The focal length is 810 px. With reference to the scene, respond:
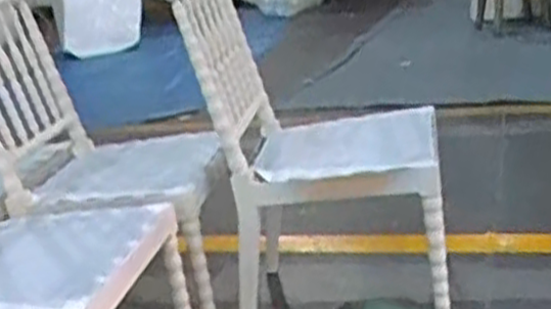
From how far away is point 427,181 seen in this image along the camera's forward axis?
166.1 centimetres

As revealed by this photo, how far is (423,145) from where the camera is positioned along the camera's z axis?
70.18 inches

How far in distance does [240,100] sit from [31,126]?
0.553m

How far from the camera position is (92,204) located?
5.877 ft

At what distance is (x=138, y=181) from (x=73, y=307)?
21.48 inches

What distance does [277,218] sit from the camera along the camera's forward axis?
2195mm

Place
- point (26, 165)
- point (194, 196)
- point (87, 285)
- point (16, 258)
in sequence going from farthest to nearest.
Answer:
point (26, 165) → point (194, 196) → point (16, 258) → point (87, 285)

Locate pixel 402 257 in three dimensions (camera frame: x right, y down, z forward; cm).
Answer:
(36.7, 29.7, 232.5)

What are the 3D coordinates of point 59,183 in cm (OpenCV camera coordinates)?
(-55.8, 7.6, 212.2)

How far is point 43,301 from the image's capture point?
1.416 m

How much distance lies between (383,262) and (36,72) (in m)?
1.073

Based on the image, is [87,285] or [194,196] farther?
[194,196]

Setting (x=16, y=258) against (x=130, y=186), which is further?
(x=130, y=186)

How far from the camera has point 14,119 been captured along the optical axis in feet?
6.411

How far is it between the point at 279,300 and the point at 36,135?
755mm

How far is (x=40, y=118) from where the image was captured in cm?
209.1

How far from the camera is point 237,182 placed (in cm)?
187.8

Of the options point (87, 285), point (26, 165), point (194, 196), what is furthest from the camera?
point (26, 165)

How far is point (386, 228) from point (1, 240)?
1.160 m

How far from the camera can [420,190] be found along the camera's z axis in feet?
5.725

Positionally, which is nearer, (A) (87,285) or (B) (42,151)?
(A) (87,285)

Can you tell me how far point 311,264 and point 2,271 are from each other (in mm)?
969

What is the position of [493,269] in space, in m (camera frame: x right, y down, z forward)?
(0.565, 0.298, 2.074)
